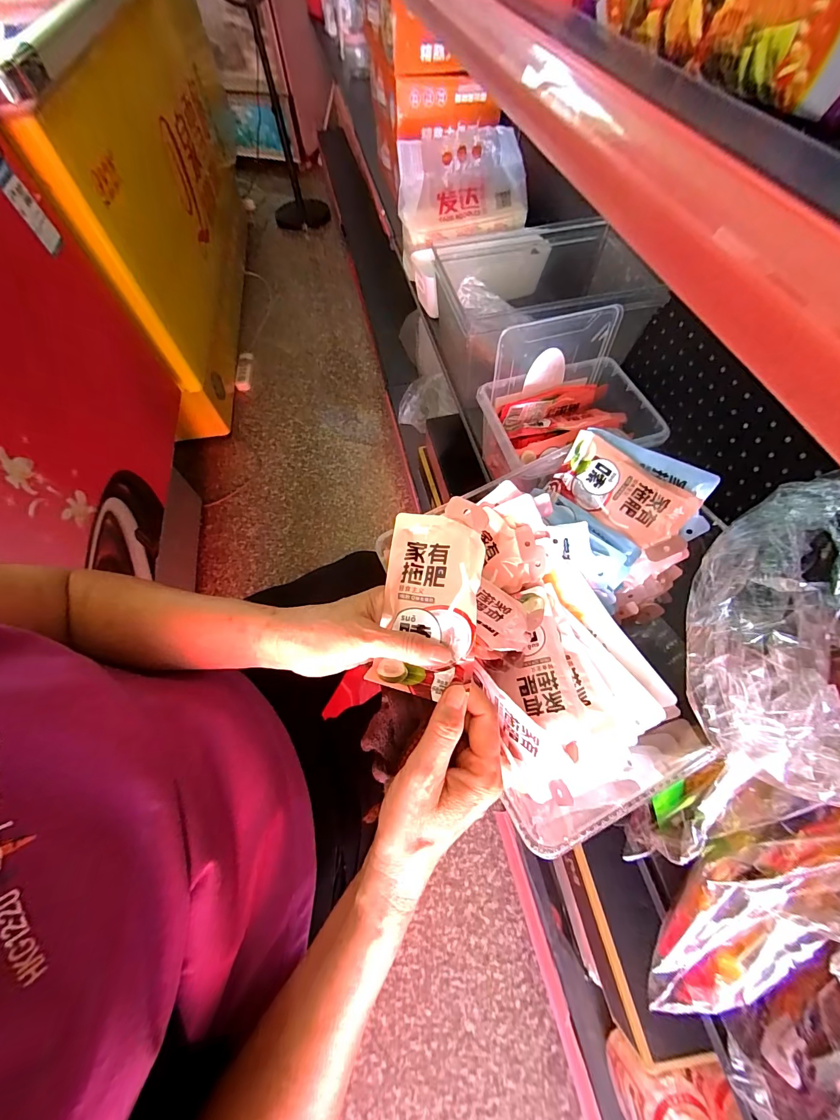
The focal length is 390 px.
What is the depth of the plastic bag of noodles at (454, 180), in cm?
75.3
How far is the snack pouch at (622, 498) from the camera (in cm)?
40.7
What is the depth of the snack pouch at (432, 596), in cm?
28.4
